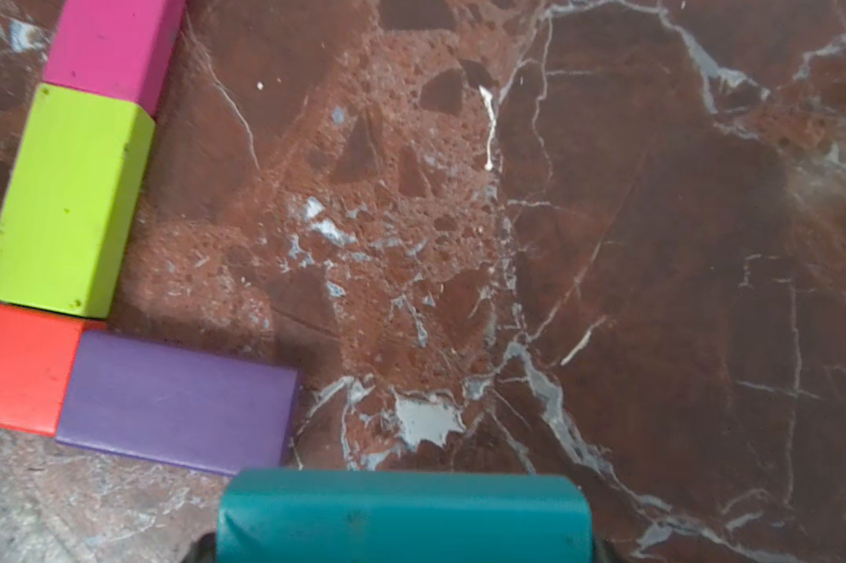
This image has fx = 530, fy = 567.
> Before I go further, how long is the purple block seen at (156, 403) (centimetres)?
Around 6.0 centimetres, longest side.
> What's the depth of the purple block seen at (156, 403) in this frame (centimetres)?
Looks like 14.4 centimetres.
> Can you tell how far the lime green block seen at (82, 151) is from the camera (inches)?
6.0 inches, roughly.
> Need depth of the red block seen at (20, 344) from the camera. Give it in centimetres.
It's 14.4 centimetres away.
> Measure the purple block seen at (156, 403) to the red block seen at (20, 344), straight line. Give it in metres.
Roughly 0.040 metres in a straight line.
